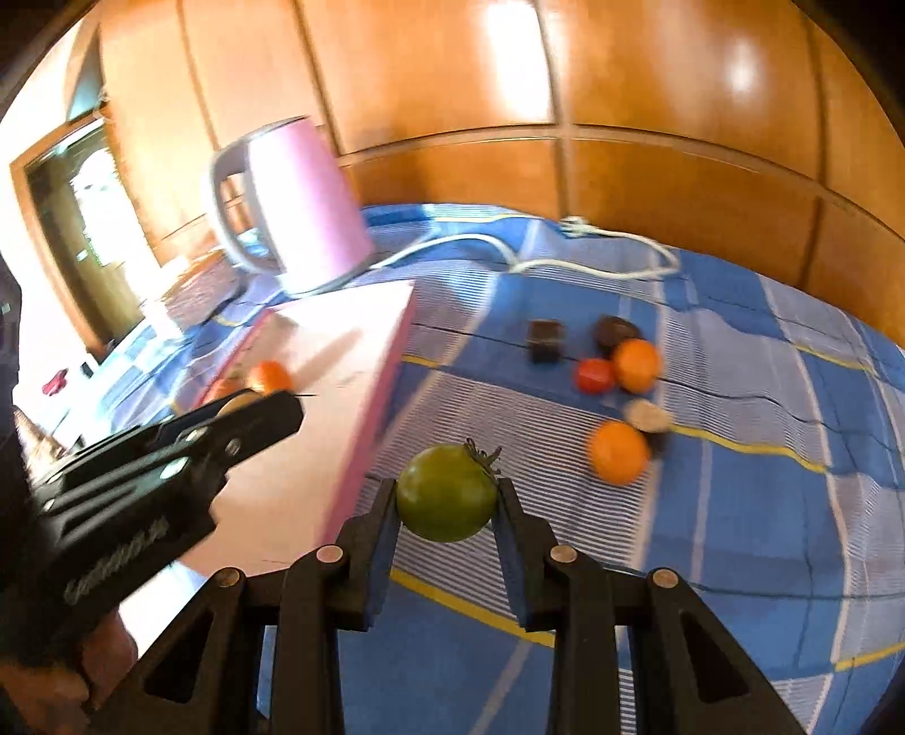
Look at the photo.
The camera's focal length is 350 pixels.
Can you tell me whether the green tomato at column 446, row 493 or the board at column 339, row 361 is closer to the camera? the green tomato
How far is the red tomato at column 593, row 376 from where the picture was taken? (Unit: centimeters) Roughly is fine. approx. 22 centimeters
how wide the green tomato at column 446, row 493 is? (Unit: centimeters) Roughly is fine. approx. 3 centimeters
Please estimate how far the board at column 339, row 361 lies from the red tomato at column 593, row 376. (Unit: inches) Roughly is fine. approx. 8 inches
